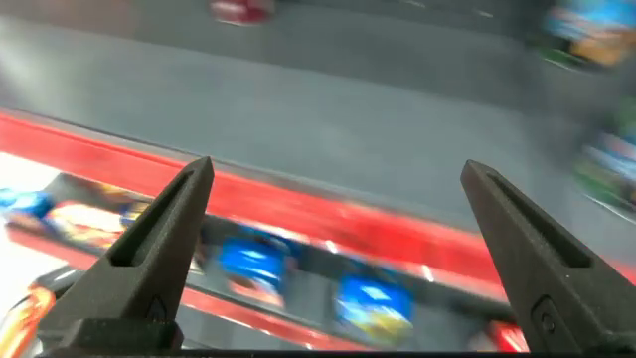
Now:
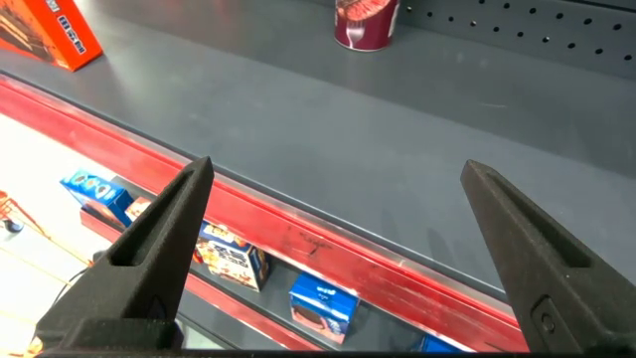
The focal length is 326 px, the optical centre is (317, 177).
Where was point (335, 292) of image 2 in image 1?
[262, 254]
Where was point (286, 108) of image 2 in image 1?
[171, 79]
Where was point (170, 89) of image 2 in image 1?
[56, 74]
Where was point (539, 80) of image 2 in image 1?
[398, 33]
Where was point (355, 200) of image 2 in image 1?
[230, 144]
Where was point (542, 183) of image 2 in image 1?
[391, 112]
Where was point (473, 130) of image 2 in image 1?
[338, 78]
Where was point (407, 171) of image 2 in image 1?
[279, 116]
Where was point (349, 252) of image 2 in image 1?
[225, 186]
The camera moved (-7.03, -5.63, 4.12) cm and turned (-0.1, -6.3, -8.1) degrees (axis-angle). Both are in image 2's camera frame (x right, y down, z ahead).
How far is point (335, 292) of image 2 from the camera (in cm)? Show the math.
Same point in image 1: (262, 254)
Lens distortion: small
Corrected for the turn = (262, 254) rotated by (0.1, 6.3, 8.1) degrees = (288, 246)
Parallax in x = 288 - 335 = -47 px
Pixels from centre = 288 - 317 = -29 px
Depth = (focal length · move right - pixels from centre · move ahead) / parallax = (326 · (-7.03) - (-29) · 4.12) / (-47) = (-2291.78 - (-119.48)) / (-47) = -2172.3 / (-47) = 46.2 cm
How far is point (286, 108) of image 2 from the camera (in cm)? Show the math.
Same point in image 1: (171, 79)
Lens distortion: small
Corrected for the turn = (171, 79) rotated by (0.1, 6.3, 8.1) degrees = (226, 66)
Parallax in x = 226 - 286 = -60 px
Pixels from centre = 226 - 317 = -91 px
Depth = (focal length · move right - pixels from centre · move ahead) / parallax = (326 · (-7.03) - (-91) · 4.12) / (-60) = (-2291.78 - (-374.92)) / (-60) = -1916.86 / (-60) = 31.9 cm
